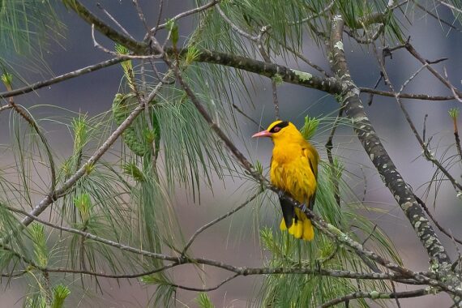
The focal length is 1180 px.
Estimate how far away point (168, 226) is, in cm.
177.7
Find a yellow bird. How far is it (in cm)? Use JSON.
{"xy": [293, 175], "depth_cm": 191.6}
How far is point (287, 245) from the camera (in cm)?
188.6
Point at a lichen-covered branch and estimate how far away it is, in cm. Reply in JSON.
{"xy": [381, 151], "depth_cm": 195.3}
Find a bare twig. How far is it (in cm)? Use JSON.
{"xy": [331, 159], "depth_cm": 195.6}
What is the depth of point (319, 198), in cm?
188.3
